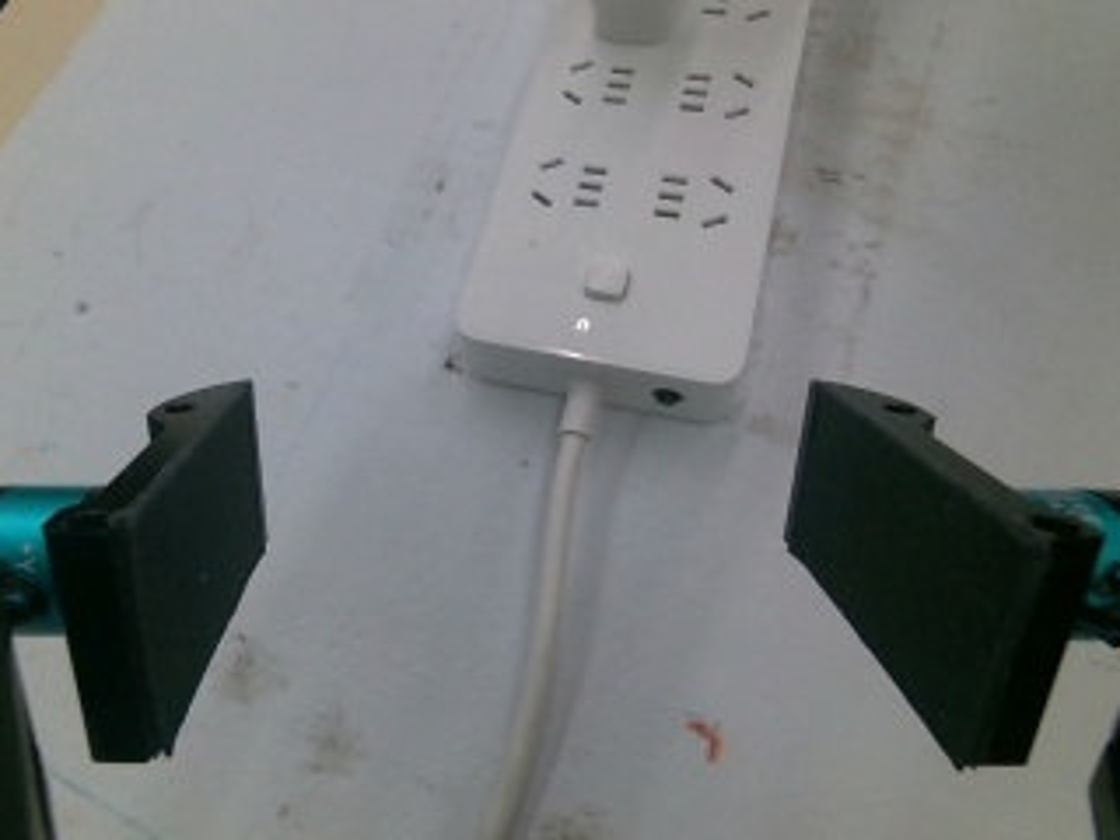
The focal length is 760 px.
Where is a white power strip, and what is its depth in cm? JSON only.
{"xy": [614, 271], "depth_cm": 22.2}
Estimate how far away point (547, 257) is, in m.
0.231
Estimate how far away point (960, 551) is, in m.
0.077
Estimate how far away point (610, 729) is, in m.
0.201
